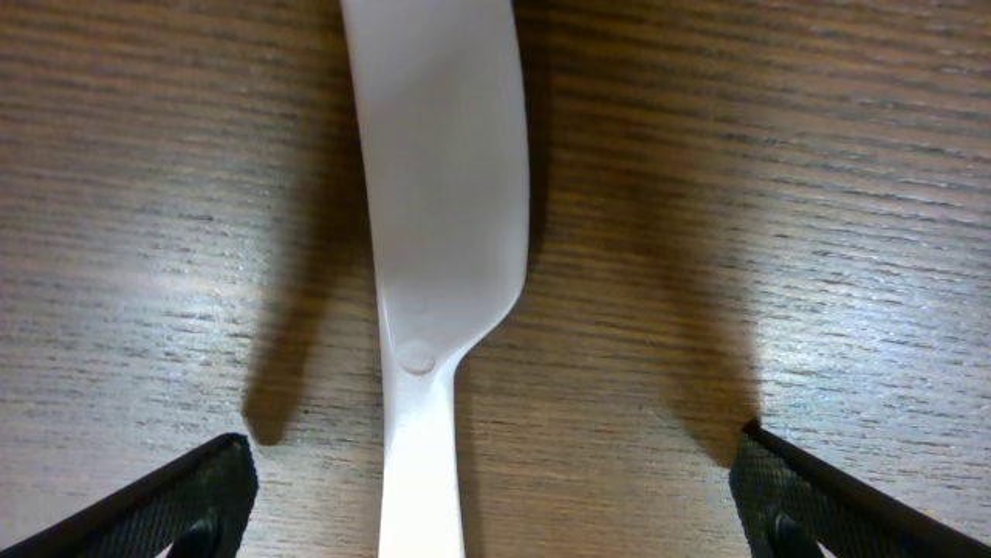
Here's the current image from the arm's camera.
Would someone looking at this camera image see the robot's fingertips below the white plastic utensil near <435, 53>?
yes
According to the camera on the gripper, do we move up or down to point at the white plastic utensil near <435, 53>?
up
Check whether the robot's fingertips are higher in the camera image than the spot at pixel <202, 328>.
no
